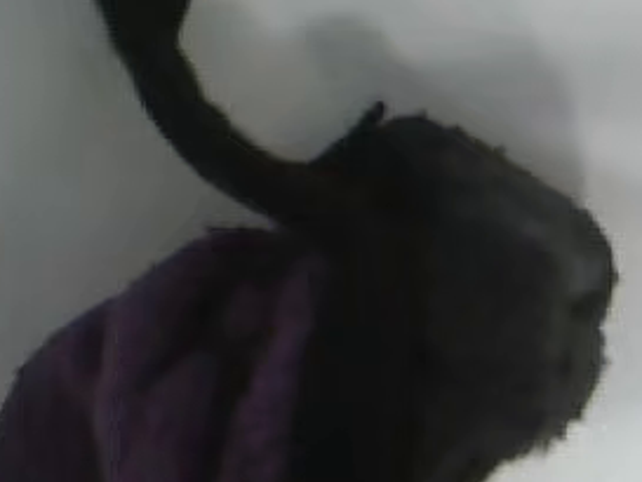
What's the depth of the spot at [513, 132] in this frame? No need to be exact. The spot at [513, 132] has a depth from the camera of 14 cm.
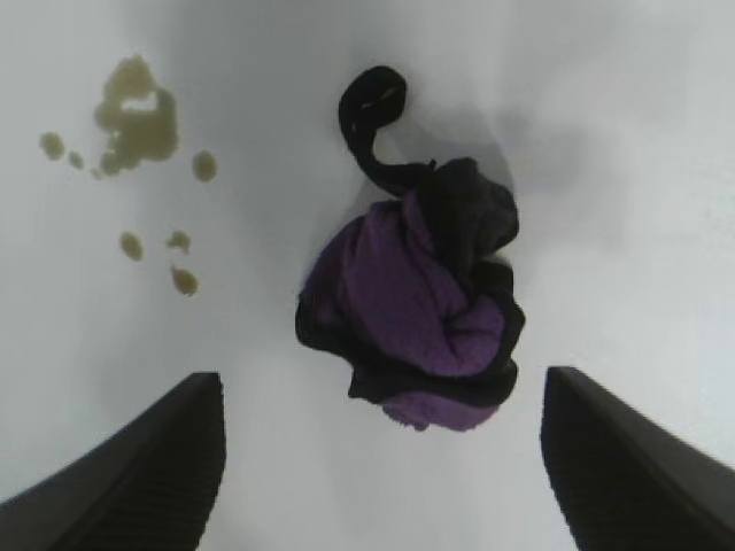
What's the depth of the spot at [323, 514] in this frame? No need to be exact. The spot at [323, 514] has a depth from the camera of 24 cm.
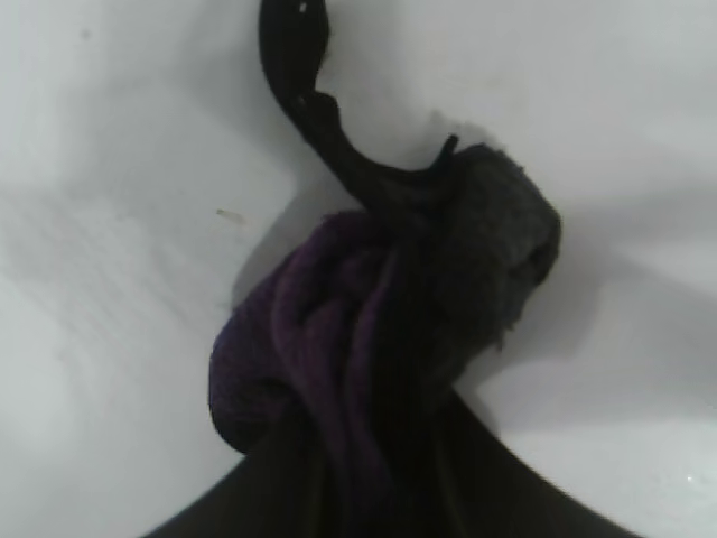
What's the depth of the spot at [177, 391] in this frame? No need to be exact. The spot at [177, 391] has a depth from the camera of 14 cm.
